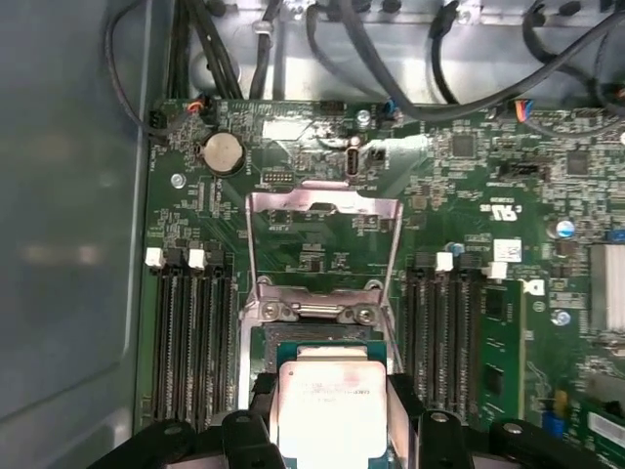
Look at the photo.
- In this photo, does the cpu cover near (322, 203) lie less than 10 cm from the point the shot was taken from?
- No
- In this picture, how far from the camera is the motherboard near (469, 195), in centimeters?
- 19.6 cm
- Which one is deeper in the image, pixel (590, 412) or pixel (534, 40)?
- Pixel (534, 40)
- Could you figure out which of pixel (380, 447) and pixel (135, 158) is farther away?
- Pixel (135, 158)
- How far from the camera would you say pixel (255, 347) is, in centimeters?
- 19.1 cm
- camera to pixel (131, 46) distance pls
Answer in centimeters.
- 18.2 cm
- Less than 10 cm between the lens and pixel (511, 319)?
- No
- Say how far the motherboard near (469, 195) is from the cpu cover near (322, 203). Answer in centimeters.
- 7.4 cm
